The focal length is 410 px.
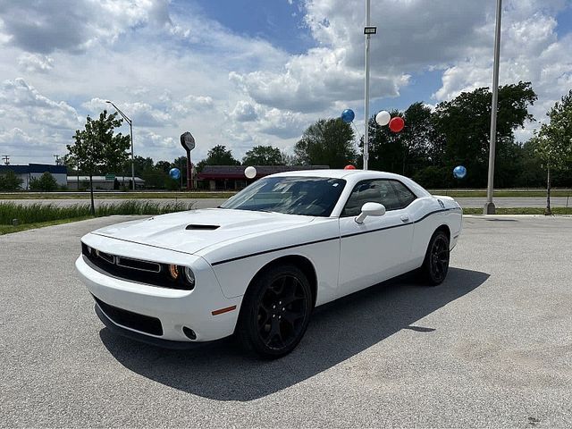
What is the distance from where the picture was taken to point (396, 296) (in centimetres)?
489

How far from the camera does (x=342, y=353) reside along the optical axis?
10.8 feet

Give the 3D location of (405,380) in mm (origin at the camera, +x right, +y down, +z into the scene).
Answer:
(828, 1150, 2840)

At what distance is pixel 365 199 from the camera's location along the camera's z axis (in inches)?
165

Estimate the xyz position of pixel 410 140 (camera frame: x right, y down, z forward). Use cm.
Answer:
(2305, -1363, 7569)

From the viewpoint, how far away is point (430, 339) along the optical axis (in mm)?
3588

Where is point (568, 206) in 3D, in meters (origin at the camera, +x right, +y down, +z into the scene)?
(14.35, -0.39, 20.77)

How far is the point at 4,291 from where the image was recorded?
5125 millimetres

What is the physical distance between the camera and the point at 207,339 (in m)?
2.79

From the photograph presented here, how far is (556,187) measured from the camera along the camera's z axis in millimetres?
51656

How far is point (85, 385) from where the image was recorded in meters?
2.77

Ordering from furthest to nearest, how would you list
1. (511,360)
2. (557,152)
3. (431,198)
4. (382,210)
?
(557,152), (431,198), (382,210), (511,360)

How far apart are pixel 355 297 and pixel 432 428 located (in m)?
1.77

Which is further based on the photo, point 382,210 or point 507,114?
point 507,114

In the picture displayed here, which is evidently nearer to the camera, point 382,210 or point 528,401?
point 528,401

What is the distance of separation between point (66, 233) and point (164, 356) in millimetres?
8513

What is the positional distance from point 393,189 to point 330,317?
1.71 meters

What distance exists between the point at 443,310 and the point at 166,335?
9.70ft

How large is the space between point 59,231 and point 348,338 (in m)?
9.86

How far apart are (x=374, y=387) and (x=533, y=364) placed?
51.6 inches

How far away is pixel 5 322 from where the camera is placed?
4047 mm

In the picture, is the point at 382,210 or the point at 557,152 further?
the point at 557,152

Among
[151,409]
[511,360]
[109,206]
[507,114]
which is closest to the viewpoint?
[151,409]
